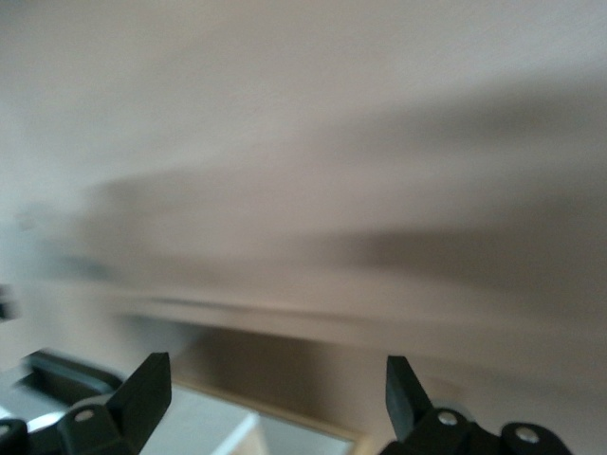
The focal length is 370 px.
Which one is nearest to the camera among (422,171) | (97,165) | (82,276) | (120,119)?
(422,171)

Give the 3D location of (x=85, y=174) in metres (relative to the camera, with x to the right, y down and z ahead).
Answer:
(-0.289, -0.071, 0.477)

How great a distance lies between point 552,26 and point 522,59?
18 millimetres

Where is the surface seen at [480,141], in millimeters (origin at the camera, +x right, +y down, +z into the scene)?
(106, -53, 222)

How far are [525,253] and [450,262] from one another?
0.154ft

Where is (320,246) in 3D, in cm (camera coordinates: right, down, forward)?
(1.2, 1.5, 31.2)

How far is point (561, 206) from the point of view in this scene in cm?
21.0

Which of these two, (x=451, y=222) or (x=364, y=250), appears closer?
(x=451, y=222)

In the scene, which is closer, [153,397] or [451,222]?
[153,397]

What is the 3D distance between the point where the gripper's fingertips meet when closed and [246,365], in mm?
285

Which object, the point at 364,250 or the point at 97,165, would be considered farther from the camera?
the point at 97,165

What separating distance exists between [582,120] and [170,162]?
1.126 feet

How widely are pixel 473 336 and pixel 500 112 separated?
155 mm

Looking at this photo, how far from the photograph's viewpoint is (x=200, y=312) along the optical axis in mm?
438

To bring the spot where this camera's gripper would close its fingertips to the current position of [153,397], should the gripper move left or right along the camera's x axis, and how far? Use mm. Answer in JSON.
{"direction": "left", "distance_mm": 45}

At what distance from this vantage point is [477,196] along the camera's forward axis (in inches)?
9.17

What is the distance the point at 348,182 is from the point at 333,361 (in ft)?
0.577

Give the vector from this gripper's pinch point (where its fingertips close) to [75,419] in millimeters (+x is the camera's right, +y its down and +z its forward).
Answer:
(-54, -6, -62)

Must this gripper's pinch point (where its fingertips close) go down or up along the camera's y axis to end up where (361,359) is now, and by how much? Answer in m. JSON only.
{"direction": "down", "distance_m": 0.058}

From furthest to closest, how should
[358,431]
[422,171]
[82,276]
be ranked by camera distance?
[82,276], [358,431], [422,171]

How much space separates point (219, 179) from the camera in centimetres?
35.0

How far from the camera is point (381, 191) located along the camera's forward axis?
0.873 feet

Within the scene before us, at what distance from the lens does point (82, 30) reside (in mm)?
386

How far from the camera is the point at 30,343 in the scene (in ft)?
2.794

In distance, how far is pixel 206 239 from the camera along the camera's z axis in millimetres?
389

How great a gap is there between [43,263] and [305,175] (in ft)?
1.965

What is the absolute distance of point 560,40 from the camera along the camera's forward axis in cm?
18.7
